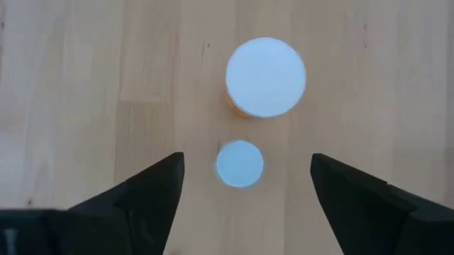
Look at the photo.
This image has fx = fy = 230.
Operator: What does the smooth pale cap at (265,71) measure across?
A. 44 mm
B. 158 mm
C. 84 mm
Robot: A
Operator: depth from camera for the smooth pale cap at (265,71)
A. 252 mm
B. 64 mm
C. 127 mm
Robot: C
